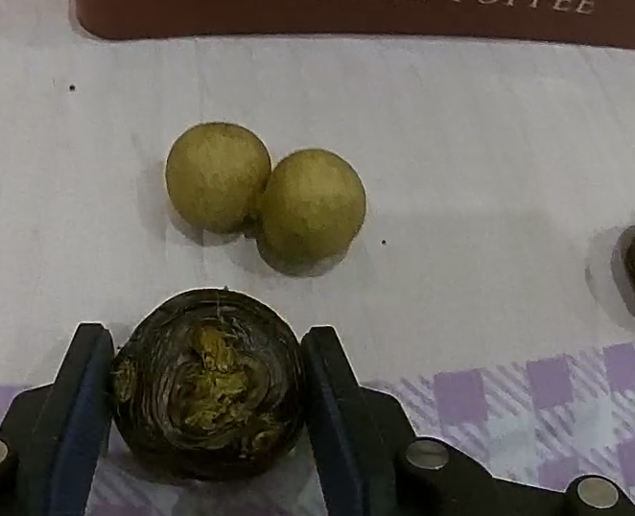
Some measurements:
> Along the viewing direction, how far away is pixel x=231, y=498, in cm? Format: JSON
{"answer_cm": 11.7}
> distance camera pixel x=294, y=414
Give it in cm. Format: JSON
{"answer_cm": 11.0}
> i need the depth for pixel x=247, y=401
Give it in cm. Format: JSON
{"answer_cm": 10.3}
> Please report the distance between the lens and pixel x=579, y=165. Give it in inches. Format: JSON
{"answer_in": 6.8}
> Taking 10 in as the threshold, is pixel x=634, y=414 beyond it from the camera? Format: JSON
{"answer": false}
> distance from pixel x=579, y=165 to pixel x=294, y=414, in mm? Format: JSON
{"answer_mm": 121}
